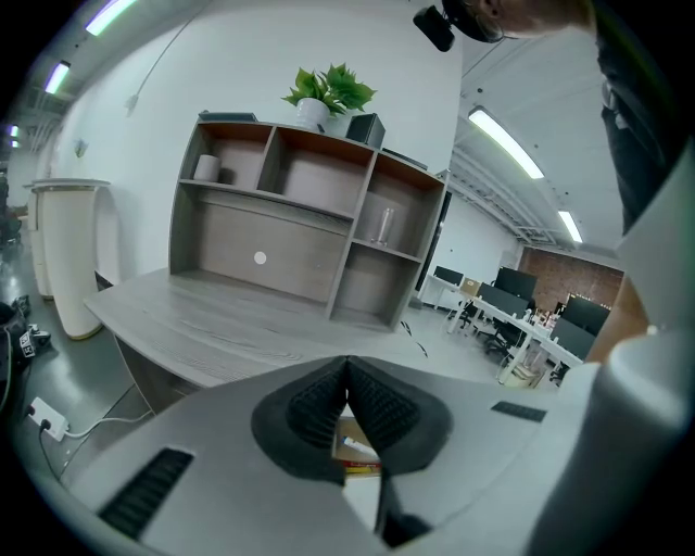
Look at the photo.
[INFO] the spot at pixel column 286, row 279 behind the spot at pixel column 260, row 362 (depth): 0.341 m.
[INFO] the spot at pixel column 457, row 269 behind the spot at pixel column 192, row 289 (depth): 3.054 m.
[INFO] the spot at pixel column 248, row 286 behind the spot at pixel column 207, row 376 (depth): 0.374 m.
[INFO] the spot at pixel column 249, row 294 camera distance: 0.524 m.
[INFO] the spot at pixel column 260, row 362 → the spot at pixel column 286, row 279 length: 0.382 m.
